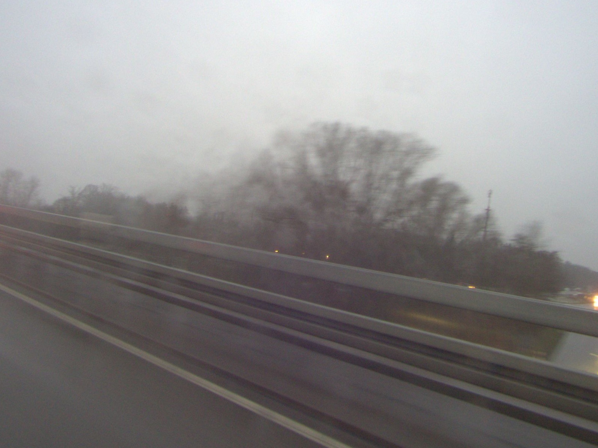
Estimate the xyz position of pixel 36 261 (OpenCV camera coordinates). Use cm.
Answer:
(-564, 79, 786)

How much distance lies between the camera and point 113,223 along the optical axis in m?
6.36

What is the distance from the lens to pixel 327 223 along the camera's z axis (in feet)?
67.6

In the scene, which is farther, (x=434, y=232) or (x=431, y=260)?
(x=434, y=232)

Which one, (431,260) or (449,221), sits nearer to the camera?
(431,260)

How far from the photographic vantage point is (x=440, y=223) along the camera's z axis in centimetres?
4793

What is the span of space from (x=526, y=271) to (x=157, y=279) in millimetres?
50530

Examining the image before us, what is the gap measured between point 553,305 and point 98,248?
6.29m

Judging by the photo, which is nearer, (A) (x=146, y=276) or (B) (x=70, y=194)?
(A) (x=146, y=276)

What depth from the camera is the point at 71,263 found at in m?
5.94

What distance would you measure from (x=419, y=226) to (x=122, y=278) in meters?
50.2

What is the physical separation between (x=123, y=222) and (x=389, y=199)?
32091 mm

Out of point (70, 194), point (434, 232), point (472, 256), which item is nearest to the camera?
point (70, 194)

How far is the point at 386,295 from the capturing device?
141 inches

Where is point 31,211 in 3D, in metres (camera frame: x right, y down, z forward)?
(-5.79, -0.25, 7.95)

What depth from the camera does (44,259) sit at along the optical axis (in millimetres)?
7738

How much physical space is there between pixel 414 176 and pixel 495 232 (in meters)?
15.3

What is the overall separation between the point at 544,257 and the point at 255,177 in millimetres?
41777

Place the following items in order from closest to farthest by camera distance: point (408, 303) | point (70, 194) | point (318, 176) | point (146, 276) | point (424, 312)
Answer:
point (408, 303) < point (424, 312) < point (146, 276) < point (70, 194) < point (318, 176)

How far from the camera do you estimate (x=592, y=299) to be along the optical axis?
112 inches

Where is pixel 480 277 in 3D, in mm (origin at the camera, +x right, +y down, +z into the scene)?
(21578, 6160, 43817)

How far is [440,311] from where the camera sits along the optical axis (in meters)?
4.05

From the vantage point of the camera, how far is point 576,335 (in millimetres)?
2927
